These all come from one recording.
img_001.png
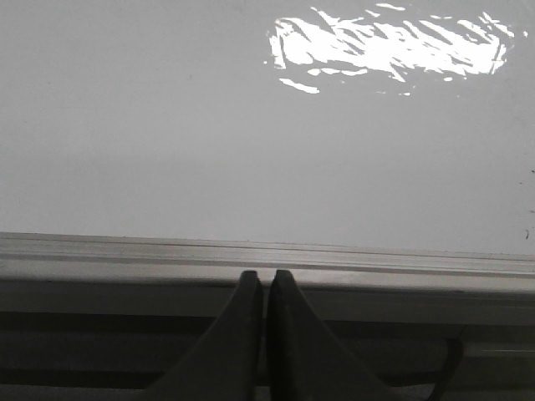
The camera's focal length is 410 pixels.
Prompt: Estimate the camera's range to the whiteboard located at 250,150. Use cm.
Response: 18.4 cm

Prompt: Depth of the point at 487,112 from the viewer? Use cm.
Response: 19.7 cm

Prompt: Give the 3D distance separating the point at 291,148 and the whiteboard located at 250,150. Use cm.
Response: 1.9 cm

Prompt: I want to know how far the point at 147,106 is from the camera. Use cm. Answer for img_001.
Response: 18.4 cm

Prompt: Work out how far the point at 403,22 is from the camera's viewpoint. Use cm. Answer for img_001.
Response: 19.9 cm

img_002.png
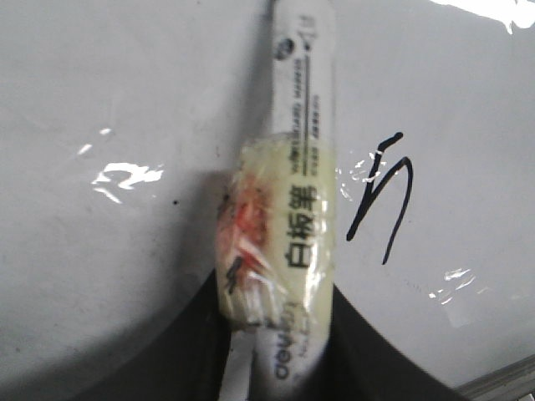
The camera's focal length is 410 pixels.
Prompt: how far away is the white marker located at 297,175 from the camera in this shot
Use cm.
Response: 7.8 cm

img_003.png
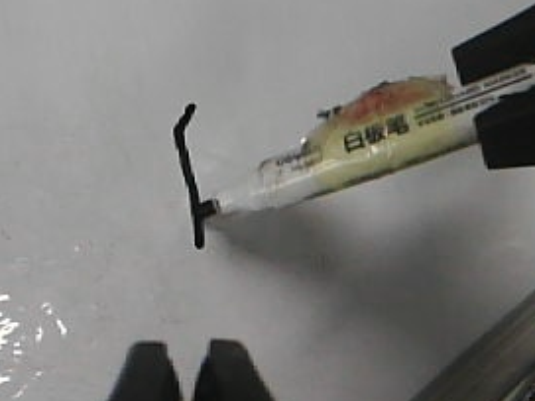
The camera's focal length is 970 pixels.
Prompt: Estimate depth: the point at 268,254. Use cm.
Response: 29.8 cm

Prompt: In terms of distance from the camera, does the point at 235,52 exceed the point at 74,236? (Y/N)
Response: Y

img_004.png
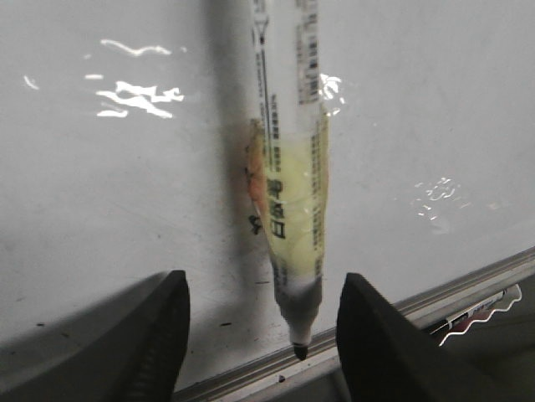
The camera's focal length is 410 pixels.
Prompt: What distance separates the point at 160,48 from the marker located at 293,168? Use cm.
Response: 4.2 cm

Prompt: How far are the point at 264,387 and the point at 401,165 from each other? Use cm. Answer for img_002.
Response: 9.5 cm

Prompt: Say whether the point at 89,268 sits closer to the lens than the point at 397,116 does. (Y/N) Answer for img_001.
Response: Y

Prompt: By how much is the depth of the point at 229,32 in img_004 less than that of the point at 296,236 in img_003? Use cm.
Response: 20.3 cm

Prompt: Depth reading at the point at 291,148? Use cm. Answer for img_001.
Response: 18.6 cm

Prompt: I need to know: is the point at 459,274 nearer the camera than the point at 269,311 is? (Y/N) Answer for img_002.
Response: N

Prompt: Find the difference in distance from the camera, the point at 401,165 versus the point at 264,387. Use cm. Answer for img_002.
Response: 6.8 cm

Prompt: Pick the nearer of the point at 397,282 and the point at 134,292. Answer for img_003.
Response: the point at 134,292

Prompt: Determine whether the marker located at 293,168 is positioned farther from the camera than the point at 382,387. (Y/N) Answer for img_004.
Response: Y

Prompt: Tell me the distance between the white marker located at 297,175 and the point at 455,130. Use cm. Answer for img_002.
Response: 10.2 cm

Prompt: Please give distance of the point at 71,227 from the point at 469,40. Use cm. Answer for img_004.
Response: 15.5 cm

